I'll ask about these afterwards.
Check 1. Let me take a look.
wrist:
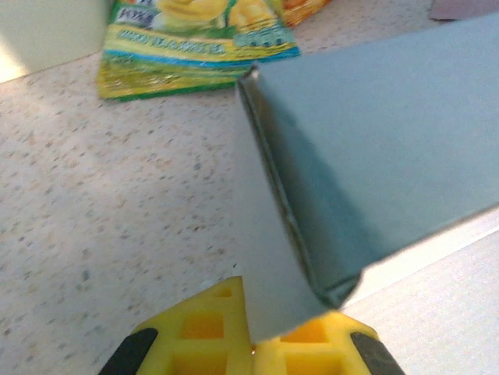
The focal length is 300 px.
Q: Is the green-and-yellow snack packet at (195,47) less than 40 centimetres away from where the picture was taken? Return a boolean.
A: True
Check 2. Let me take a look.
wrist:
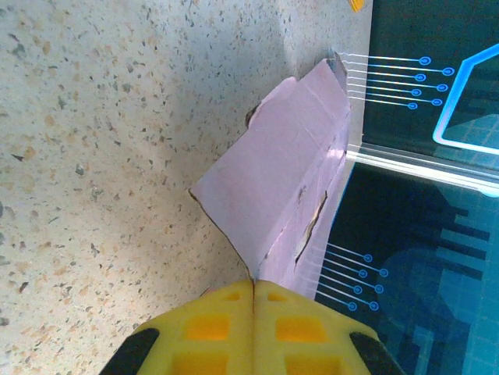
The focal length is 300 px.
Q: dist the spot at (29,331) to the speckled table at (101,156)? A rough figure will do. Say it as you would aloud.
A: Seven centimetres
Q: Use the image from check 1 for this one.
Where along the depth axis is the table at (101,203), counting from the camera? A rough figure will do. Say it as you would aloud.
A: Seventeen centimetres
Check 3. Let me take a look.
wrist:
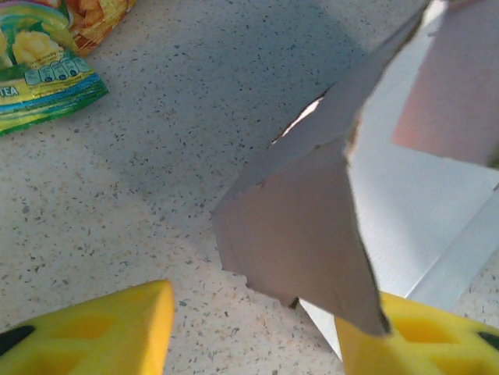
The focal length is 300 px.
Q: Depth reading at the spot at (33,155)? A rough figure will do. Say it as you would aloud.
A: Twenty-one centimetres
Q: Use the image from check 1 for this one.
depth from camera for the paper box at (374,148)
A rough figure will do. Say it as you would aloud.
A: Five centimetres
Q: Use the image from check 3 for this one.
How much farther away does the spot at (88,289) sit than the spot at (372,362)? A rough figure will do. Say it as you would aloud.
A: Twelve centimetres
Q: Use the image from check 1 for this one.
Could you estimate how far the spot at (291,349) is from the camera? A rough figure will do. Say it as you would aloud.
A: Six centimetres
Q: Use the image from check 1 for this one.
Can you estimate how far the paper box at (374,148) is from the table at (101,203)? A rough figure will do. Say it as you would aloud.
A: Sixteen centimetres
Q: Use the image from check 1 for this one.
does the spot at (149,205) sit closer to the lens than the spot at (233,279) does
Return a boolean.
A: False
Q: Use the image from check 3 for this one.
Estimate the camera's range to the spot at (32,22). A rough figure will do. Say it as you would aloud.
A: Nineteen centimetres
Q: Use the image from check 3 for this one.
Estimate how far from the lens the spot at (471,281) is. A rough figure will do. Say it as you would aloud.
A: Twenty-five centimetres
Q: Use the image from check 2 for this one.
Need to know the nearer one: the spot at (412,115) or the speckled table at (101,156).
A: The speckled table at (101,156)
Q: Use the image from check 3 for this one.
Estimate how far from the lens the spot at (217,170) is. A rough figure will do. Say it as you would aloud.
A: Twenty-three centimetres
